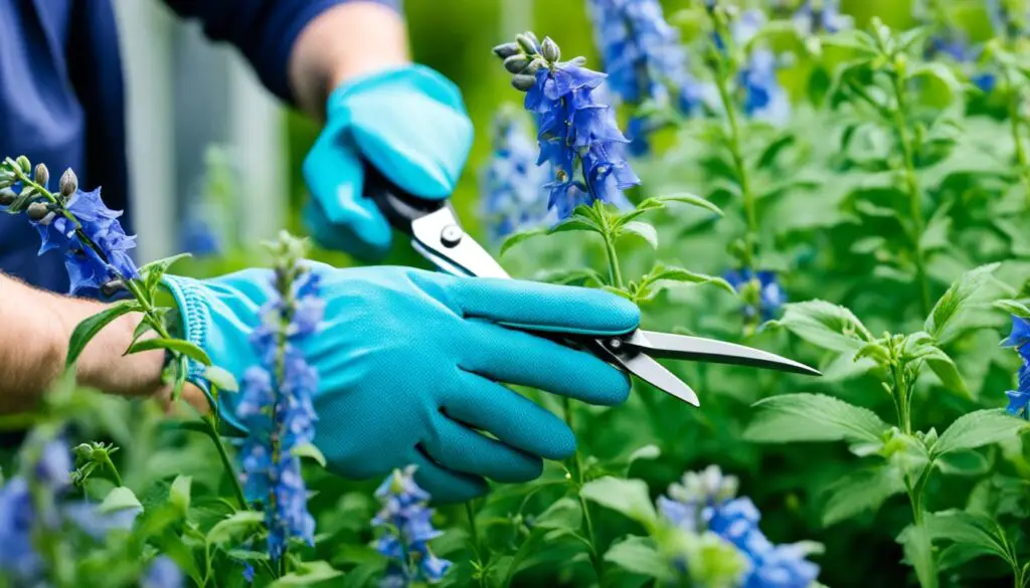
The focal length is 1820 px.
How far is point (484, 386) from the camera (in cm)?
87.5
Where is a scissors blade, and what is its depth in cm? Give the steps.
Location: (712, 352)
Endpoints: (624, 340), (821, 375)
Size in pixels = sqrt((821 - 624)**2 + (375 - 340)**2) = 200 px
Real size ~ 9.1 cm
Distance = focal length * real size / size in pixels = 1820 * 9.1 / 200 = 82.8 cm
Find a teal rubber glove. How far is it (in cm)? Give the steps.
Location: (424, 367)
Endpoints: (185, 334), (627, 395)
Size in pixels = sqrt((627 - 185)**2 + (395 - 334)**2) = 446 px
Real size ~ 21.3 cm
Distance = focal length * real size / size in pixels = 1820 * 21.3 / 446 = 86.9 cm
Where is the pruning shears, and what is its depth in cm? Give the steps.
Location: (619, 352)
Endpoints: (366, 192), (820, 374)
Size in pixels = sqrt((820 - 366)**2 + (374 - 192)**2) = 489 px
Real size ~ 25.0 cm
Distance = focal length * real size / size in pixels = 1820 * 25.0 / 489 = 93.0 cm
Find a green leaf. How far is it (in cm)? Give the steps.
Location: (813, 420)
Endpoints: (752, 419), (889, 425)
Size in pixels = sqrt((889 - 752)**2 + (425 - 419)**2) = 137 px
Real size ~ 6.2 cm
Distance = focal length * real size / size in pixels = 1820 * 6.2 / 137 = 82.4 cm
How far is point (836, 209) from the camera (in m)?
1.072
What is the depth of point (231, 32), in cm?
130.4
